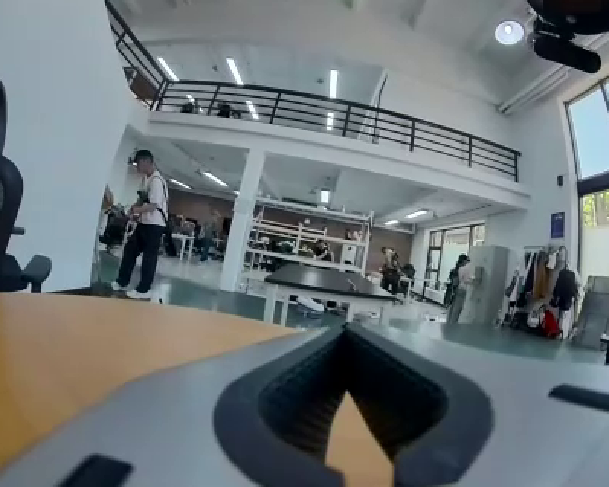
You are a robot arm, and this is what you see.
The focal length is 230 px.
Q: Say the depth of the spot at 200,209.
a: 651 centimeters
b: 944 centimeters
A: a
Q: Estimate the distance between the camera and the spot at 338,9.
a: 784 centimeters
b: 220 centimeters
c: 336 centimeters
d: 513 centimeters
A: c
Q: the depth at the spot at 338,154?
a: 807 centimeters
b: 1736 centimeters
c: 3734 centimeters
d: 375 centimeters
A: d
Q: What's the distance between the spot at 241,69 and the spot at 338,9?
a: 187 centimeters
b: 276 centimeters
A: b
Q: How far does the spot at 248,145 lie from the point of view of this shot?
a: 257 centimeters
b: 380 centimeters
A: b
